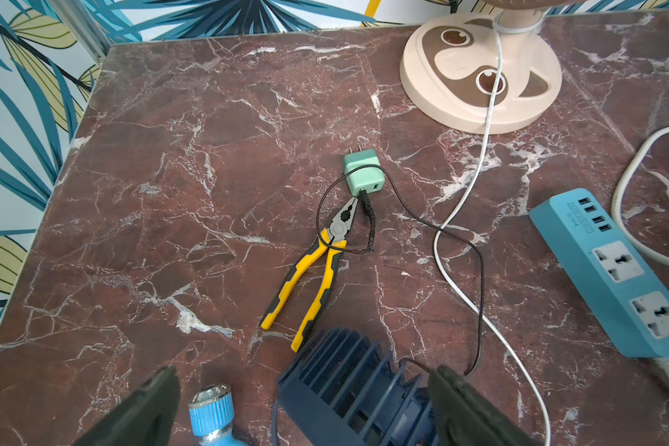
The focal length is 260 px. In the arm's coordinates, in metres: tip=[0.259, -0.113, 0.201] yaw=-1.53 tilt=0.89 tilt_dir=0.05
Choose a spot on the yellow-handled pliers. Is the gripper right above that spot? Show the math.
Yellow-handled pliers: pixel (333, 235)
Where the gripper would land: (304, 365)
Error right in the image: about 0.034 m
Error up in the image: about 0.124 m
Image right, in the arm's axes = (cos(yaw), sin(yaw)) = (cos(-1.53), sin(-1.53)) = (0.041, -0.999)
Image up, in the arm's axes = (-sin(yaw), cos(yaw)) = (0.999, 0.041)
Move = error right * image right + error up * image up = 0.034 * (0.041, -0.999) + 0.124 * (0.999, 0.041) = (0.125, -0.029) m
New position = tip + move = (0.259, -0.113) + (0.125, -0.029) = (0.384, -0.142) m
Distance to move = sqrt(0.125^2 + (-0.029)^2) = 0.128 m
Lined up (within 0.02 m)? 0.128 >= 0.02, so no
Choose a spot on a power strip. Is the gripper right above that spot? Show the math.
Power strip: pixel (594, 240)
Where the gripper would land: (304, 365)
Error right in the image: about 0.302 m
Error up in the image: about 0.105 m
Image right, in the arm's axes = (cos(yaw), sin(yaw)) = (cos(-1.53), sin(-1.53)) = (0.041, -0.999)
Image up, in the arm's axes = (-sin(yaw), cos(yaw)) = (0.999, 0.041)
Move = error right * image right + error up * image up = 0.302 * (0.041, -0.999) + 0.105 * (0.999, 0.041) = (0.117, -0.297) m
New position = tip + move = (0.259, -0.113) + (0.117, -0.297) = (0.376, -0.410) m
Distance to move = sqrt(0.117^2 + (-0.297)^2) = 0.319 m
Lined up (within 0.02 m)? 0.319 >= 0.02, so no
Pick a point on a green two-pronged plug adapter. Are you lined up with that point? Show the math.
Green two-pronged plug adapter: pixel (366, 178)
Where the gripper would land: (304, 365)
Error right in the image: about 0.077 m
Error up in the image: about 0.187 m
Image right, in the arm's axes = (cos(yaw), sin(yaw)) = (cos(-1.53), sin(-1.53)) = (0.041, -0.999)
Image up, in the arm's axes = (-sin(yaw), cos(yaw)) = (0.999, 0.041)
Move = error right * image right + error up * image up = 0.077 * (0.041, -0.999) + 0.187 * (0.999, 0.041) = (0.190, -0.069) m
New position = tip + move = (0.259, -0.113) + (0.190, -0.069) = (0.449, -0.182) m
Distance to move = sqrt(0.190^2 + (-0.069)^2) = 0.202 m
Lined up (within 0.02 m)? 0.202 >= 0.02, so no
